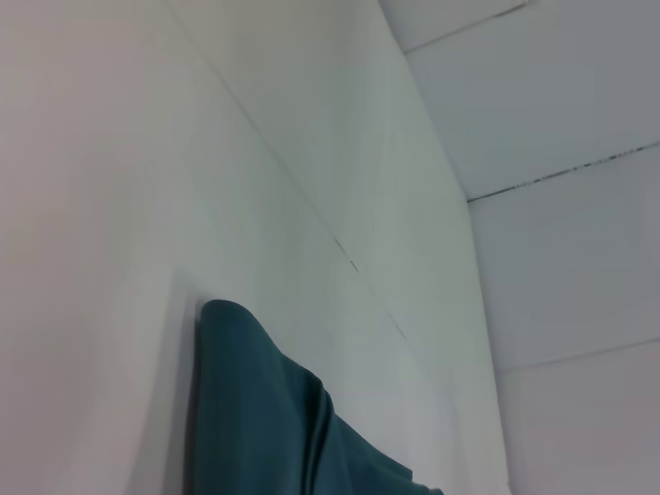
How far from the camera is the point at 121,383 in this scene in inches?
9.81

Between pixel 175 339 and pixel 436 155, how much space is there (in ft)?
2.815

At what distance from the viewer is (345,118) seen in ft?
2.064

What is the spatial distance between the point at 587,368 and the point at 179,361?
2.818 feet

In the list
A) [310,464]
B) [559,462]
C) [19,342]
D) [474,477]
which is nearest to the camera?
[19,342]

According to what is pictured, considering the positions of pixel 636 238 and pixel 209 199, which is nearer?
pixel 209 199

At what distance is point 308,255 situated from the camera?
452 mm

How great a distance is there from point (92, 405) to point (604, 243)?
102.5 centimetres

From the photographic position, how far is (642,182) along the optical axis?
3.639 feet

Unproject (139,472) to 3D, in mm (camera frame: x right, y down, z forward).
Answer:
(-71, 86, 246)

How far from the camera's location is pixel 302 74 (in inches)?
21.40

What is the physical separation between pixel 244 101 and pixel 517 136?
0.827m

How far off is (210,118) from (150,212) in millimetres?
100

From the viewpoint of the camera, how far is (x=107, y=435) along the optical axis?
0.236m

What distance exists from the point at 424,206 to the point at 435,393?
0.290 m

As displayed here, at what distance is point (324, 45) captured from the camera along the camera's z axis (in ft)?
2.052

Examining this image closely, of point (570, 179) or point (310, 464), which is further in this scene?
point (570, 179)

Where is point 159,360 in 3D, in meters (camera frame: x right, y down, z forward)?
(-0.071, 0.047, 0.273)

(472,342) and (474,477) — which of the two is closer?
(474,477)

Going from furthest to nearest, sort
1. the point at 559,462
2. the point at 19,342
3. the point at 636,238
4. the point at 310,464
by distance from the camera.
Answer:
the point at 636,238
the point at 559,462
the point at 310,464
the point at 19,342

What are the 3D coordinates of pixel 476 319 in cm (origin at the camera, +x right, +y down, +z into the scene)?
(25.0, 11.0, 102.7)

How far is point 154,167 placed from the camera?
1.007 ft

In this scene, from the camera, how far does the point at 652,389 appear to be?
0.928 meters
